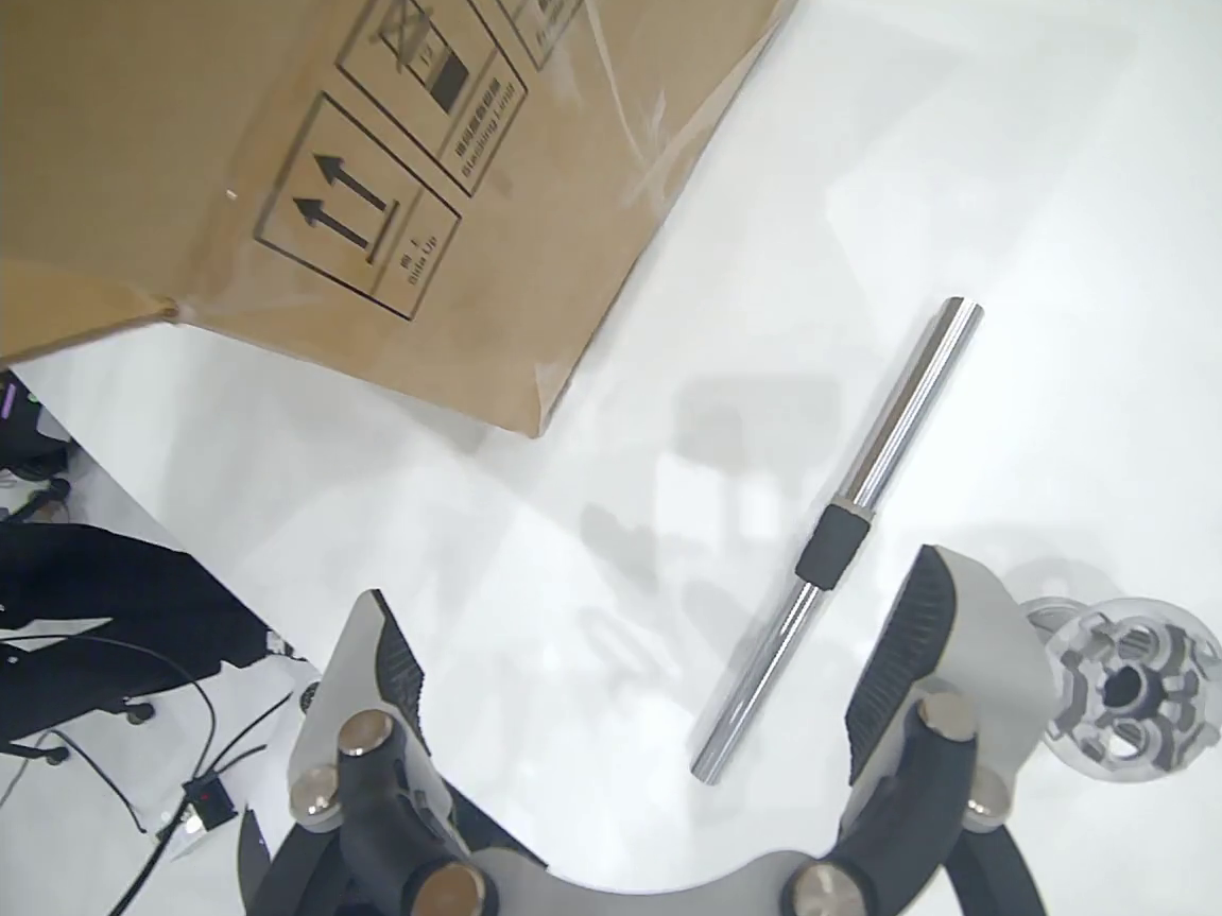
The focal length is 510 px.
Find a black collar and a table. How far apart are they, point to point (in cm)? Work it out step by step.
Black collar: pixel (836, 546), depth ≈ 20.4 cm
Table: pixel (1062, 161), depth ≈ 18.4 cm
Gap across the image ≈ 18.2 cm
Depth gap = 20.4 - 18.4 = 2.0 cm
Total distance = sqrt(gap across the image^2 + depth gap^2) = sqrt(18.2^2 + 2.0^2) = 18.3 cm
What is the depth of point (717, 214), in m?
0.224
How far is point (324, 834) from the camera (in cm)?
7.5
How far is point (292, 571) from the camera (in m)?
0.308
